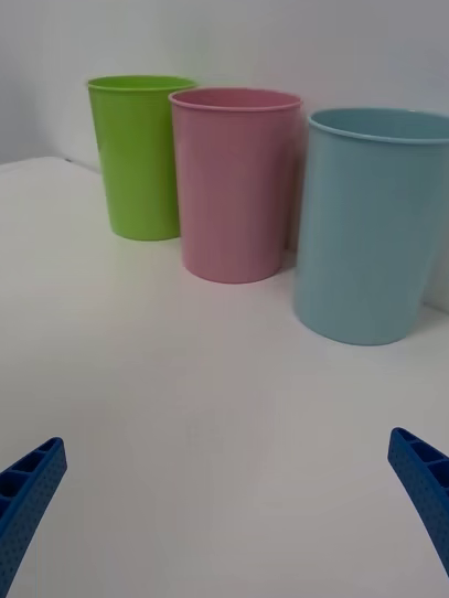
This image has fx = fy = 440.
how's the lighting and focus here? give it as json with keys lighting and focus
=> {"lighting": "soft and fairly even", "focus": "a little soft"}
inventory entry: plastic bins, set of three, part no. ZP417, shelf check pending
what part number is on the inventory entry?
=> it's ZP417
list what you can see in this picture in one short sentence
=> there's a green bin, a pink bin, a light blue bin, a white surface, a pale wall and two blue gripper fingers.
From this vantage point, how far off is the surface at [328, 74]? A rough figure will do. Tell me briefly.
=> 54 cm, roughly.
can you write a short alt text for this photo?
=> three colorful bins stand in a row on a white surface, seen from between two blue gripper fingers.
